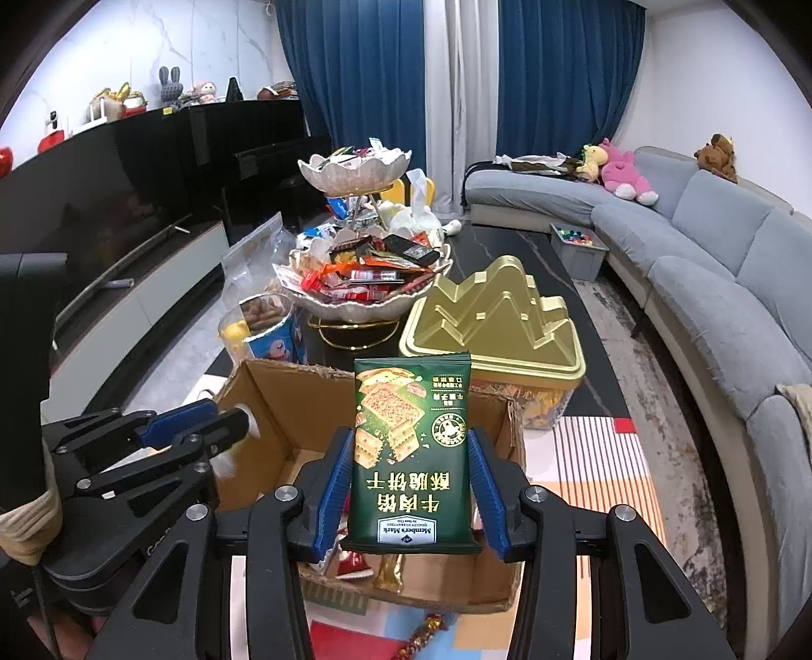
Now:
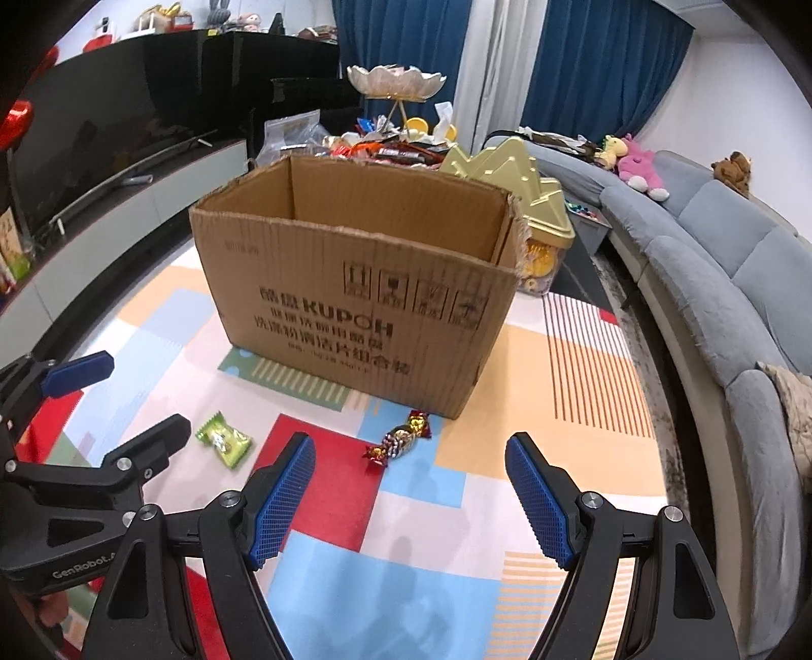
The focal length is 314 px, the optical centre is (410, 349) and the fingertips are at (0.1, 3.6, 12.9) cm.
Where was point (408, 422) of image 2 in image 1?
[426, 622]
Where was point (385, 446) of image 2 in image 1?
[409, 650]
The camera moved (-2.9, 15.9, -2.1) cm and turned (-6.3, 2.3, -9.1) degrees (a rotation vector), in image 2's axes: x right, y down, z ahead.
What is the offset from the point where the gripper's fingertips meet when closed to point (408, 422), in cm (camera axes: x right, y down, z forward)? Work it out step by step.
Same point in image 1: (426, 622)
Lens distortion: too large to triangulate
Depth by eye ~ 24.5 cm
Right of the camera = (x - centre x) * depth / focal length = (408 - 410) * 24.5 / 314 = -0.2 cm
Down from the camera = (y - centre y) * depth / focal length = (422 - 349) * 24.5 / 314 = 5.7 cm
Offset = (right, down, depth) - fingertips = (-0.2, 5.7, 24.5) - (0.1, 3.6, 12.9) = (-0.3, 2.1, 11.6) cm
Would the fingertips close on that exact spot? no
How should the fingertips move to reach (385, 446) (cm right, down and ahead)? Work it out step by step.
Same point in image 1: (409, 650)
Lens distortion: too large to triangulate
Depth by eye ~ 22.1 cm
Right of the camera ~ -1.9 cm
Down from the camera ~ 7.1 cm
Offset = (right, down, depth) - fingertips = (-1.9, 7.1, 22.1) - (0.1, 3.6, 12.9) = (-2.0, 3.5, 9.2) cm
Would the fingertips close on that exact spot? no
